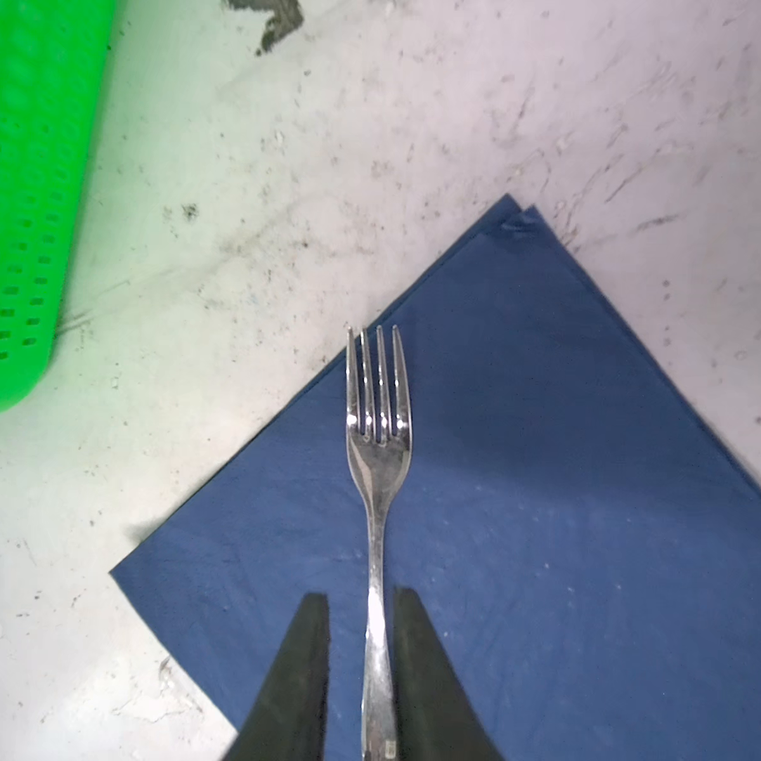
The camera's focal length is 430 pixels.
- In this picture, the napkin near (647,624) is left of the gripper or right?
- Right.
- From the tips of the fingers, how far is it to the fork?
- 64 mm.
- vertical distance from gripper axis to the napkin (tool frame)?
- 43 mm down.
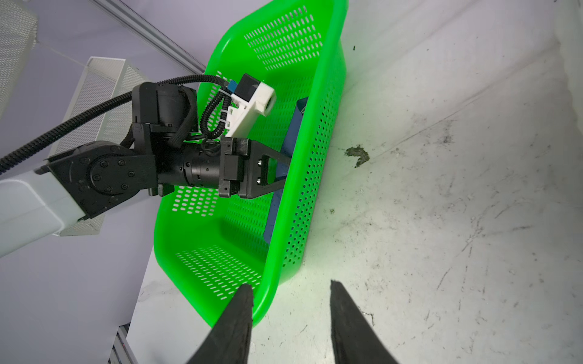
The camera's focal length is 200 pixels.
- In this picture, the dark stain near (355,150) is left of the gripper or right?
- Right.
- From the tips of the fingers, how far is it to the bright green perforated basket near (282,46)?
- 337 mm.
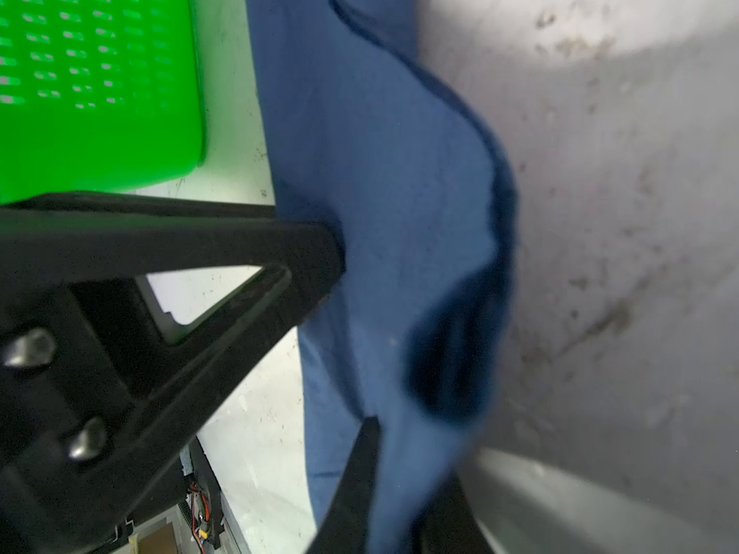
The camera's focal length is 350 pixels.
- In this picture, the green perforated basket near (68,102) is left of the gripper or right?
- Left.
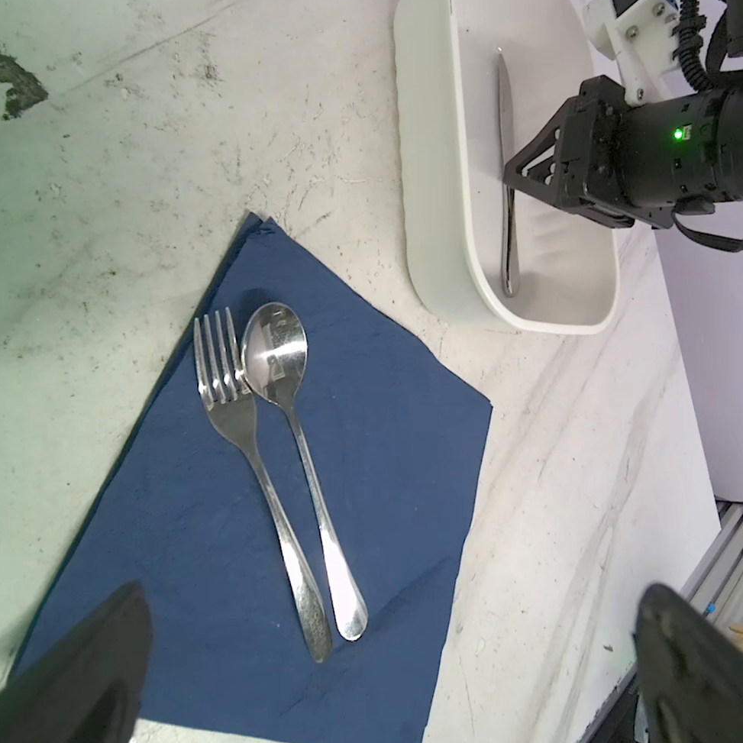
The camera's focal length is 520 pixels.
- In this picture, the spoon is left of the gripper or right?
- Left.
